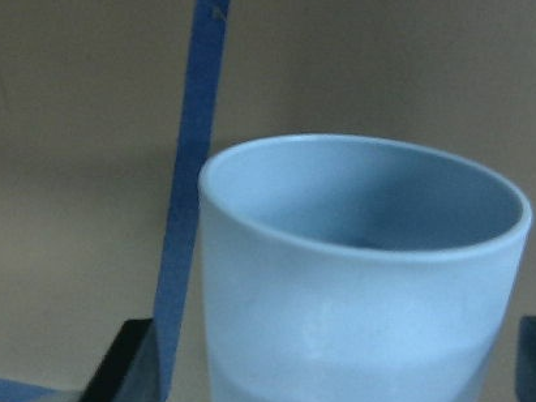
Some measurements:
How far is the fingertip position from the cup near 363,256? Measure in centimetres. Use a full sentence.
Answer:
Measured at the fingertips, my distance to the cup near 363,256 is 4 centimetres.
